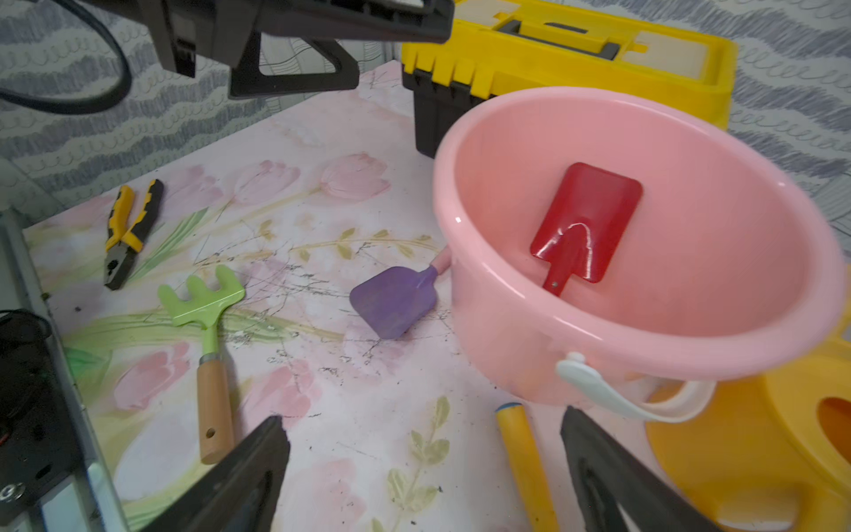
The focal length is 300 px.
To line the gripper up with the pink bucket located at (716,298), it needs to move 19.1 centimeters to the right.
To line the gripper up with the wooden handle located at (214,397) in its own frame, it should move 18.3 centimeters to the left and 12.9 centimeters down.
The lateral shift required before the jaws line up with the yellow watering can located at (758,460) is 20.2 centimeters to the right.
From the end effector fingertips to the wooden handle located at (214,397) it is 25.3 centimeters.
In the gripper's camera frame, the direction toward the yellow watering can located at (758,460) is down.
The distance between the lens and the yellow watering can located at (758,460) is 18.0 centimeters.
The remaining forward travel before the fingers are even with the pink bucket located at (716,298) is 10.2 centimeters.
